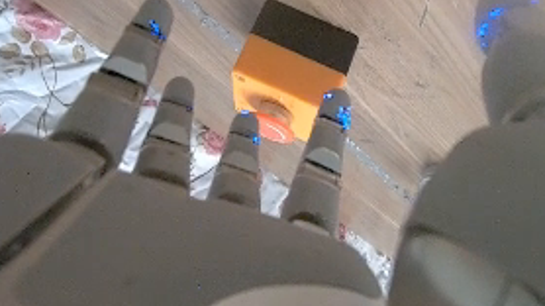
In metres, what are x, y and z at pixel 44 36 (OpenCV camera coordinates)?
(-0.281, -0.137, 0.555)

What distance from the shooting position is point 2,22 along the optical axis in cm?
52.8

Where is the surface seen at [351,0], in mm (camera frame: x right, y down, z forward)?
(53, -94, 279)

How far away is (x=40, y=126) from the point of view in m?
0.568

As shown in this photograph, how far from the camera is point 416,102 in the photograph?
0.360 metres

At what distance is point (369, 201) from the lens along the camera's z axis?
666 mm

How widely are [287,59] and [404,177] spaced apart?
0.276 meters

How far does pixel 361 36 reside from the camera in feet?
1.017

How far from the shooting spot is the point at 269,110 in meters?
0.316

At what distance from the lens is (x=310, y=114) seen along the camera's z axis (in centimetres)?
31.0

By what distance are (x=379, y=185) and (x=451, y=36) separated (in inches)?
13.21

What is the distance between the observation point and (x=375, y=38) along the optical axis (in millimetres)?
305

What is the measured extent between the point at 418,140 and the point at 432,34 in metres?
0.160

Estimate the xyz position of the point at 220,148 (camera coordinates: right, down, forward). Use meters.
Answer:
(-0.079, -0.010, 0.704)

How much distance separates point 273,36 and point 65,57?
375mm

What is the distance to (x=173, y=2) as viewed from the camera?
0.387m
